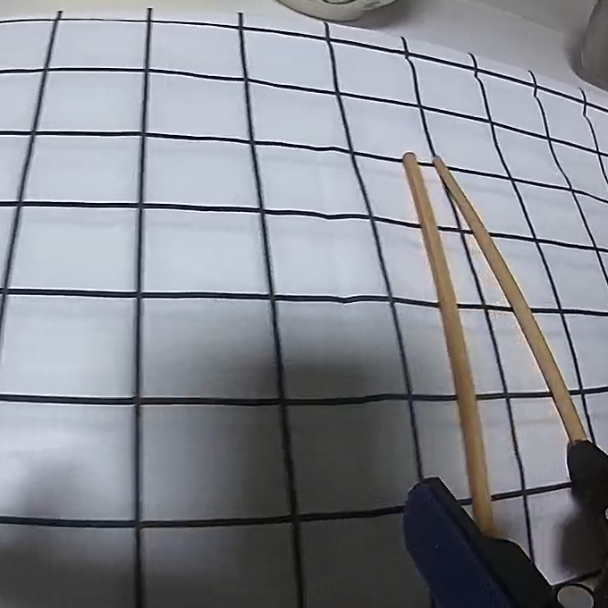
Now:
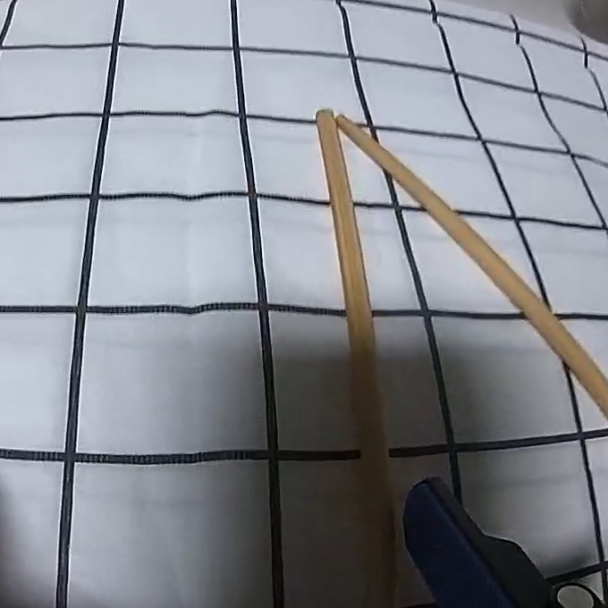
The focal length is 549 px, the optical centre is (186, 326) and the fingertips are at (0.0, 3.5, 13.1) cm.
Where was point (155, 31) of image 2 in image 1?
[272, 71]
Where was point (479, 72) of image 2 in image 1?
[508, 122]
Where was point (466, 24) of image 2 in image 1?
[498, 79]
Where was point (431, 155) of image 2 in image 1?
[476, 189]
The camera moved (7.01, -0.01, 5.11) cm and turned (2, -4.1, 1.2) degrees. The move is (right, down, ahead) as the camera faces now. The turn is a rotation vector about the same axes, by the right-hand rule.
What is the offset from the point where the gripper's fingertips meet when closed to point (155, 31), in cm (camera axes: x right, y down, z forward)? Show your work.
Match in image 1: (272, 71)
Lens distortion: too large to triangulate
Depth by eye ≈ 19.7 cm
Right of the camera ≈ -1.3 cm
Down from the camera ≈ -11.8 cm
From the fingertips = (right, down, depth) − fingertips = (-1.3, -11.8, 19.7) − (0.0, 3.5, 13.1) = (-1.3, -15.3, 6.6) cm
If I closed now, would that point be between the fingertips? no
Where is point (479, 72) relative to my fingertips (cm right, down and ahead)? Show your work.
Match in image 1: (508, 122)
Lens distortion: too large to triangulate
Depth by eye ≈ 19.8 cm
Right of the camera ≈ 12.9 cm
Down from the camera ≈ -11.2 cm
From the fingertips = (right, down, depth) − fingertips = (12.9, -11.2, 19.8) − (0.0, 3.5, 13.1) = (12.9, -14.7, 6.7) cm
If I closed now, would that point be between the fingertips? no
